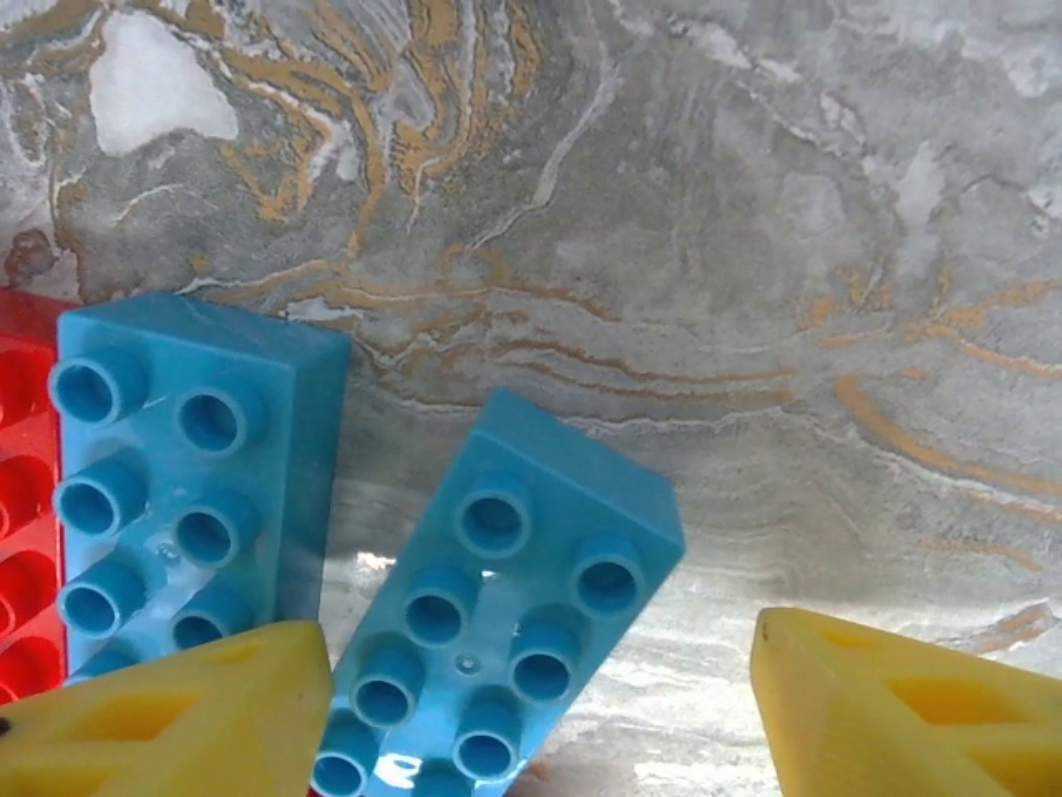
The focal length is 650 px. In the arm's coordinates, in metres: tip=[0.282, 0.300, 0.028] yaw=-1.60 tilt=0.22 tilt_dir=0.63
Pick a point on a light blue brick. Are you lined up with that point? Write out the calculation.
Light blue brick: pixel (498, 615)
Going straight down, the gripper lands at: (540, 644)
Offset right in the image ≈ -0.005 m
Offset up in the image ≈ 0.007 m
Image right, in the arm's axes = (cos(yaw), sin(yaw)) = (cos(-1.60), sin(-1.60)) = (-0.029, -1.000)
Image up, in the arm's axes = (-sin(yaw), cos(yaw)) = (1.000, -0.029)
Move = offset right · image right + offset up · image up = -0.005 · (-0.029, -1.000) + 0.007 · (1.000, -0.029) = (0.007, 0.005) m
Goal = tip + move = (0.282, 0.300) + (0.007, 0.005) = (0.289, 0.305) m
Length of the move = √(0.007² + 0.005²) = 0.009 m
Lined up (within 0.02 m)? 0.009 < 0.02, so yes
